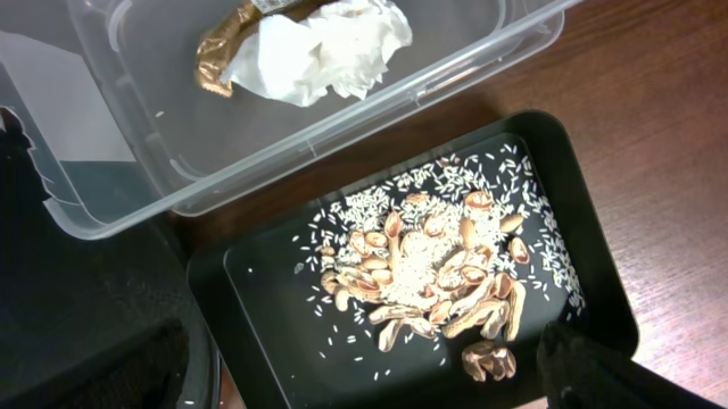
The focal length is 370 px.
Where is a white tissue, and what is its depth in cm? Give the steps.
Position in the image: (332, 50)
Edges: (227, 67), (411, 40)
Size in pixels = √((411 - 227)² + (67 - 40)²) = 186 px
Physical size ≈ 11.4 cm
Depth = focal length × physical size / size in pixels = 370 × 11.4 / 186 = 22.7 cm
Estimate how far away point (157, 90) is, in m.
0.282
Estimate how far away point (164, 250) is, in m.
0.291
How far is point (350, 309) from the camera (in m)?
0.290
